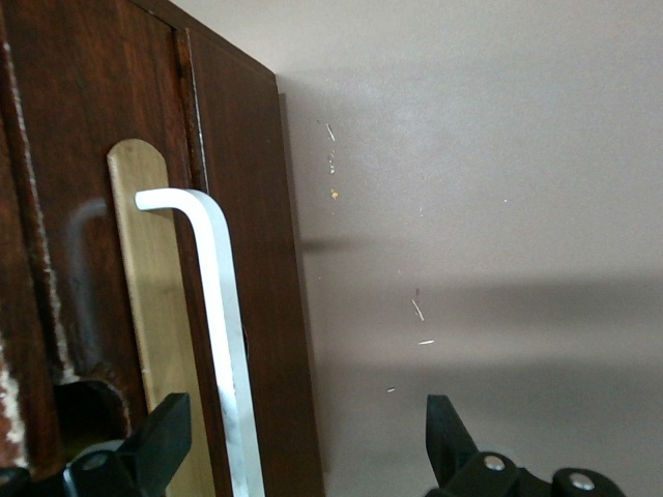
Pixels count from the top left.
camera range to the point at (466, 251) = 273mm.
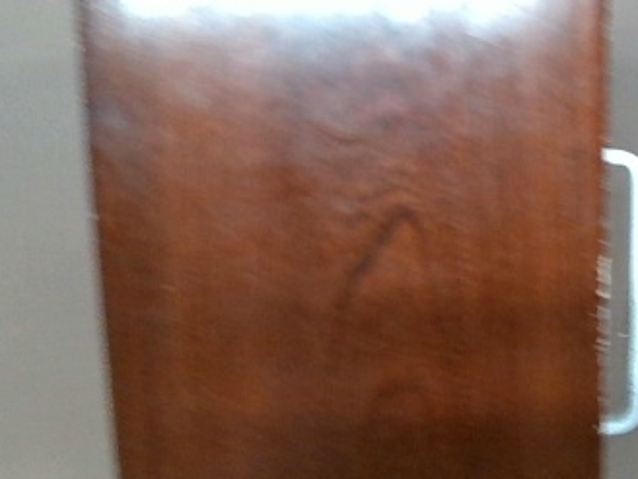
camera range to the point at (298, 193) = 373mm.
